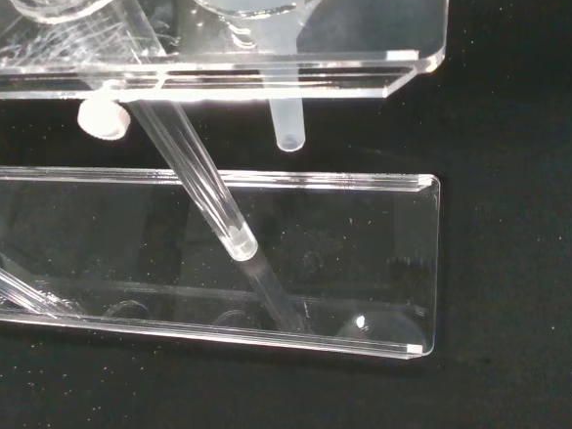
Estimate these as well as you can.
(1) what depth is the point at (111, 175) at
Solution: 0.360 m.
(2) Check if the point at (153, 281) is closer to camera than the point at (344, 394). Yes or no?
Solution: No.
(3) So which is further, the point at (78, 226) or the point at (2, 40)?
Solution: The point at (78, 226).
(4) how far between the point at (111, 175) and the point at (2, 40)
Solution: 0.214 m.
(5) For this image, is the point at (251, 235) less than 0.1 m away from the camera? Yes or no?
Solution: No.
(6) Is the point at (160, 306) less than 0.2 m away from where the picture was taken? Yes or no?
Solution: No.
